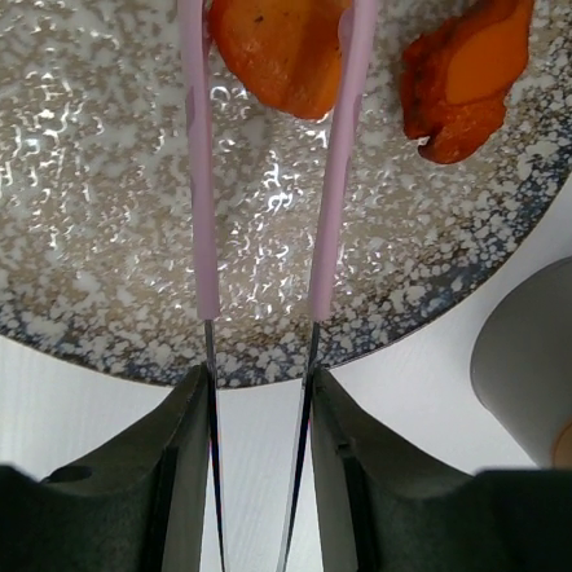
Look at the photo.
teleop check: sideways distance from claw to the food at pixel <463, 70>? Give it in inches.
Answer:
right by 2.4 inches
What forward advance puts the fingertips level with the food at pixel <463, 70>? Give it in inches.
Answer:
3.0 inches
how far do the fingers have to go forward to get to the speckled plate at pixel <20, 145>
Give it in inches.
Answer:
2.7 inches
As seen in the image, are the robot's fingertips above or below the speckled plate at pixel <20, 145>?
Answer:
below
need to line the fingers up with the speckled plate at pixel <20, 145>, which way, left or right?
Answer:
left
